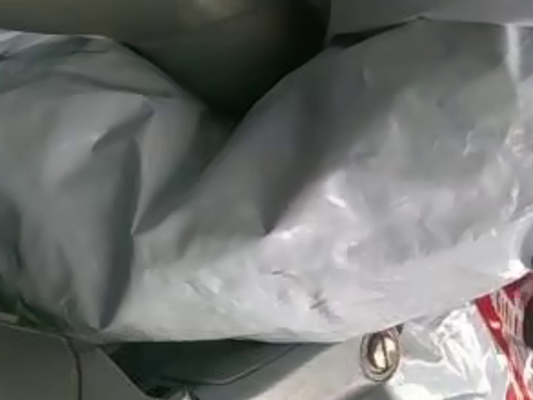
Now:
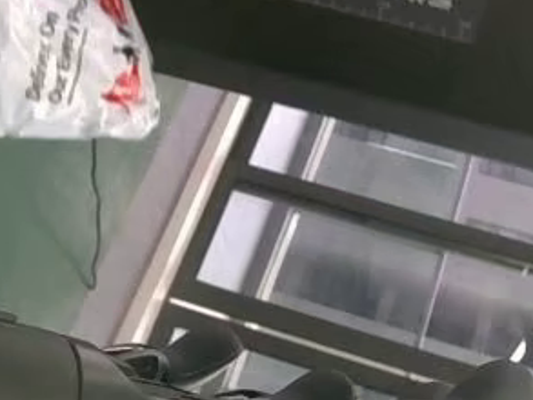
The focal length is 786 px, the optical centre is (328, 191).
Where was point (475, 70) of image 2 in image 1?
out of view
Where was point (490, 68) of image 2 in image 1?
out of view
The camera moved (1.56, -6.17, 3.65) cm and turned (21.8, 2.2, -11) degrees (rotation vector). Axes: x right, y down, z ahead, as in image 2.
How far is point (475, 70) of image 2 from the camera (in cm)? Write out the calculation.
Same point in image 1: out of view, so can't triangulate
Depth by eye ≈ 42.0 cm
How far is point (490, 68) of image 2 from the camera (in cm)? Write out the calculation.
Same point in image 1: out of view, so can't triangulate
Depth by eye ≈ 41.9 cm
